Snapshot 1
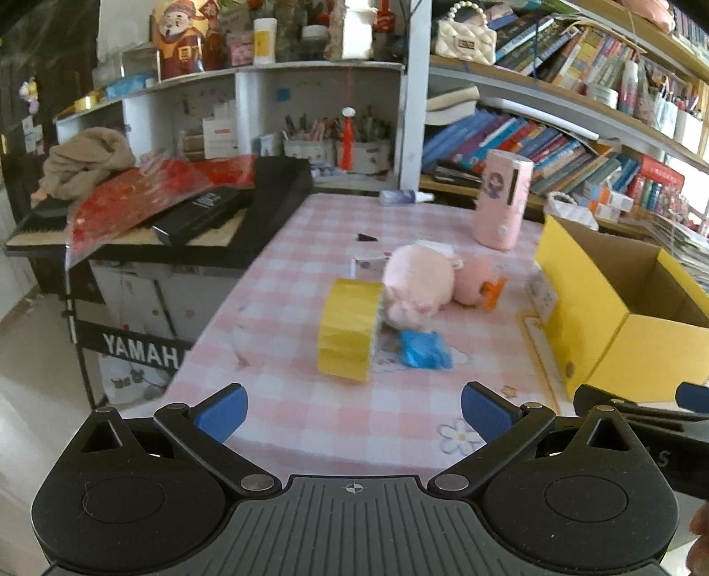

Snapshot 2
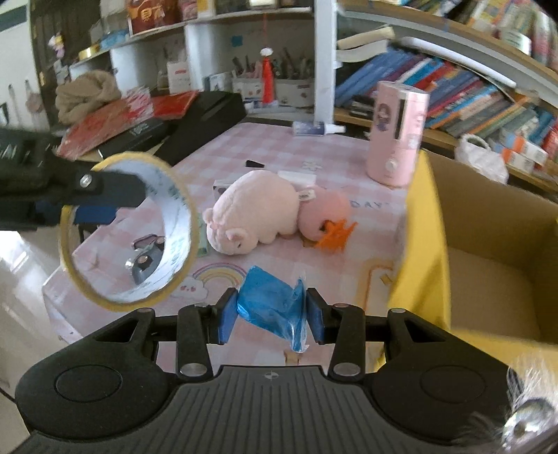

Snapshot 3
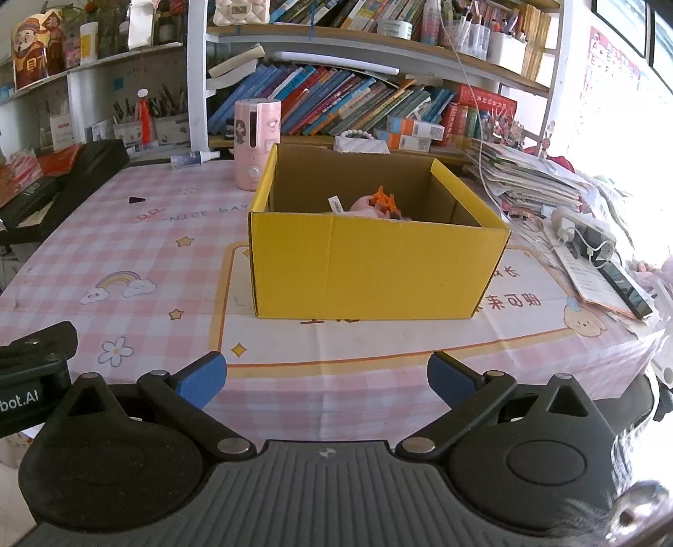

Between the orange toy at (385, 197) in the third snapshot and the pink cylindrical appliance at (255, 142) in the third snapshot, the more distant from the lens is the pink cylindrical appliance.
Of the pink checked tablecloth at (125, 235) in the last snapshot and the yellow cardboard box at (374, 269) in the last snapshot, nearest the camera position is the yellow cardboard box.
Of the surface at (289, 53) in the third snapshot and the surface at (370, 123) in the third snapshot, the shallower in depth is the surface at (289, 53) in the third snapshot.
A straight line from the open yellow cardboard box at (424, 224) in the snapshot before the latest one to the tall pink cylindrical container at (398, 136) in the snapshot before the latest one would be 213 mm long.
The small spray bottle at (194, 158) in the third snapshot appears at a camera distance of 634 mm.
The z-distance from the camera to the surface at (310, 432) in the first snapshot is 255 mm.
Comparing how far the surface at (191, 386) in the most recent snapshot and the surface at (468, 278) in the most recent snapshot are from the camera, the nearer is the surface at (191, 386) in the most recent snapshot.
